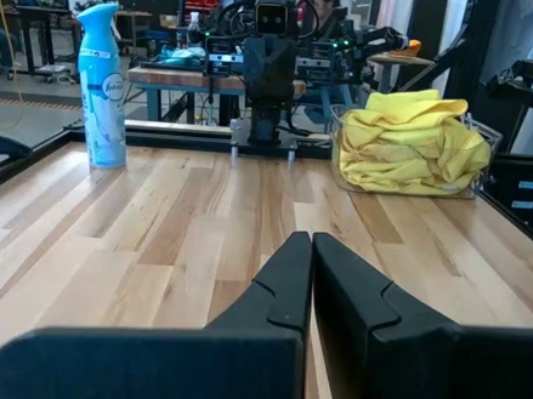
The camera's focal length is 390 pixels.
**distance camera the yellow towel located at (412, 152)**
59.8 centimeters

**Okay, and how long is the yellow towel located at (412, 152)?**
22.3 centimeters

**Tell me if the yellow towel located at (412, 152) would slide into a 7 centimeters opening without touching the sides.**
no

